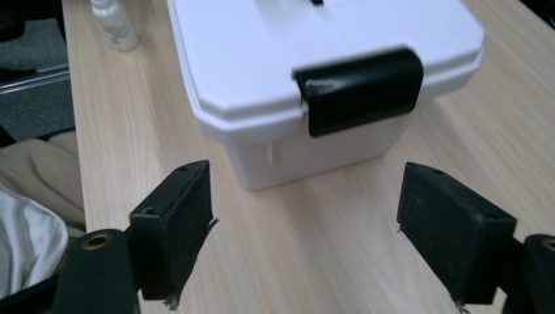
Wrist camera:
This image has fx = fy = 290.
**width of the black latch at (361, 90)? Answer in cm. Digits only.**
3.3

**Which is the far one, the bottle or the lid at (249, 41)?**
bottle

